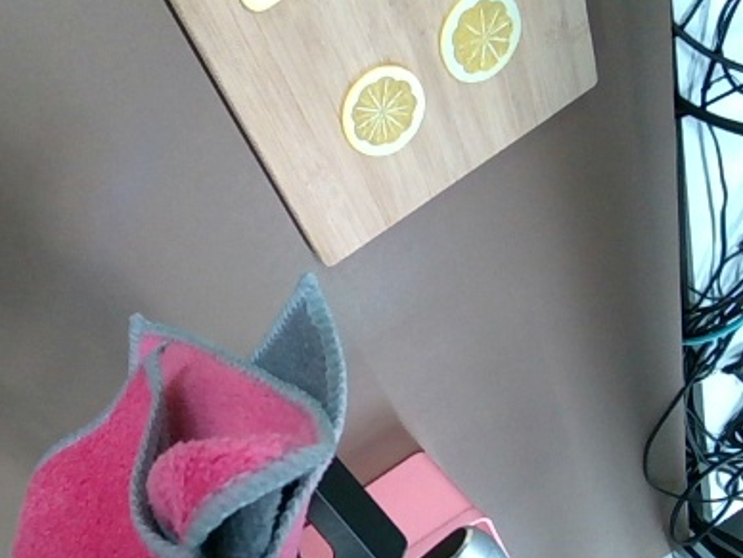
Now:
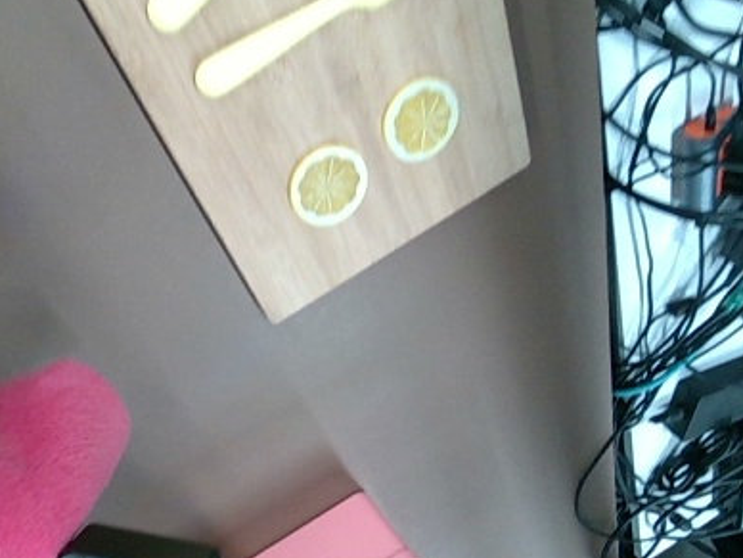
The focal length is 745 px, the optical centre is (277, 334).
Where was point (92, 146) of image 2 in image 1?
[133, 72]
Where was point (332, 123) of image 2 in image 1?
[385, 40]
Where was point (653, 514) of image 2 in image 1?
[725, 474]
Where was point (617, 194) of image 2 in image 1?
[688, 120]
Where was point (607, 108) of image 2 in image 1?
[679, 21]
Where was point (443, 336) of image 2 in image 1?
[505, 279]
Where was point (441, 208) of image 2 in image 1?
[503, 135]
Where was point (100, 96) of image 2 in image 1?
[139, 16]
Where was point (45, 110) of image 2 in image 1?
[81, 32]
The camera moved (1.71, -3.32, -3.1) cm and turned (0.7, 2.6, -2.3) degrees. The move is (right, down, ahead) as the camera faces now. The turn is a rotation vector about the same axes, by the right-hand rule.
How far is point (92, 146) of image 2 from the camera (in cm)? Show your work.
In image 1: (133, 72)
Lens distortion: small
Corrected for the turn = (133, 72) rotated by (-0.7, -2.6, 2.3) degrees = (109, 73)
Parallax in y = 73 - 146 = -73 px
Pixels from centre = 73 - 334 = -261 px
Depth = (focal length * move down - pixels from centre * move ahead) / parallax = (745 * (-3.32) - (-261) * (-3.1)) / (-73) = (-2473.4 - 809.1) / (-73) = -3282.5 / (-73) = 45.0 cm
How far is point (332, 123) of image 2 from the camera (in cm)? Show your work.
In image 1: (385, 40)
Lens distortion: small
Corrected for the turn = (385, 40) rotated by (-0.7, -2.6, 2.3) degrees = (362, 56)
Parallax in y = 56 - 123 = -67 px
Pixels from centre = 56 - 334 = -278 px
Depth = (focal length * move down - pixels from centre * move ahead) / parallax = (745 * (-3.32) - (-278) * (-3.1)) / (-67) = (-2473.4 - 861.8) / (-67) = -3335.2 / (-67) = 49.8 cm
